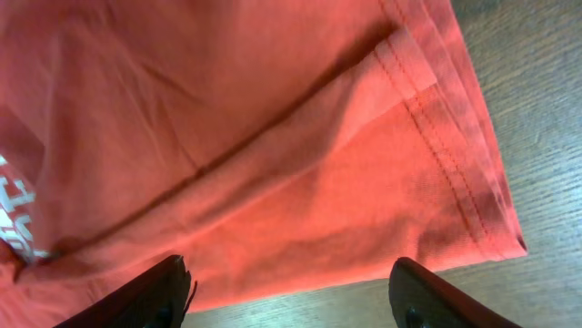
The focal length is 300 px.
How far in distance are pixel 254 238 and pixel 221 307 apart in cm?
7.7

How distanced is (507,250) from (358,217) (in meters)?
0.07

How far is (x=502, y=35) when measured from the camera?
0.384 feet

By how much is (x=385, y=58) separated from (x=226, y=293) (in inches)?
7.14

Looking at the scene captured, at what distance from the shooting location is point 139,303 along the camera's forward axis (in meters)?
0.07

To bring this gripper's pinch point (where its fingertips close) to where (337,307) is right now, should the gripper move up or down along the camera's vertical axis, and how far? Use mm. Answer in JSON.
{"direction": "down", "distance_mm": 56}

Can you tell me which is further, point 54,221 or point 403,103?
point 54,221

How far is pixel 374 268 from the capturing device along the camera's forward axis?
16.3 centimetres

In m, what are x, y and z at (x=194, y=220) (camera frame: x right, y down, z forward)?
(-0.064, 0.039, 0.201)

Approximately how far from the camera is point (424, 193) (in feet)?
0.47

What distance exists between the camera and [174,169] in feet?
0.65

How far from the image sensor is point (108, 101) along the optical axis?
0.20 meters

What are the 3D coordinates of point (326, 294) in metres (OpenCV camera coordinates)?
(0.024, 0.083, 0.185)

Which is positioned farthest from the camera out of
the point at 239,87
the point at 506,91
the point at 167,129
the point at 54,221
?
the point at 54,221

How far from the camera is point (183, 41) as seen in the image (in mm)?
168

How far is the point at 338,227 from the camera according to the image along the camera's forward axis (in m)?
0.16

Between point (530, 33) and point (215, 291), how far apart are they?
22.7 cm

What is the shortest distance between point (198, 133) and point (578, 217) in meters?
0.19

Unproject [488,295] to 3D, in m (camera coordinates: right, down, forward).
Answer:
(0.102, 0.068, 0.149)

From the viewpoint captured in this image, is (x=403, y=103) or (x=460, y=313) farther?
(x=403, y=103)

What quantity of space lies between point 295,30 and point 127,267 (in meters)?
0.23

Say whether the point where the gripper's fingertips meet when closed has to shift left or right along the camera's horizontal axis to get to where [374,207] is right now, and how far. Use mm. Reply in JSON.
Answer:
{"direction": "right", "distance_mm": 45}

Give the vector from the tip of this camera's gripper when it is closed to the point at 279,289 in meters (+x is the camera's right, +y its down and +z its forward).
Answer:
(-0.005, 0.047, 0.095)

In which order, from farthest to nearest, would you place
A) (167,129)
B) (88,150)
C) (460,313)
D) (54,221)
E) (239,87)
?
(54,221)
(88,150)
(167,129)
(239,87)
(460,313)

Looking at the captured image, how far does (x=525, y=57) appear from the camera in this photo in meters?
0.12

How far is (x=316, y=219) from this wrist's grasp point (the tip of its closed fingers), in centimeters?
7.5
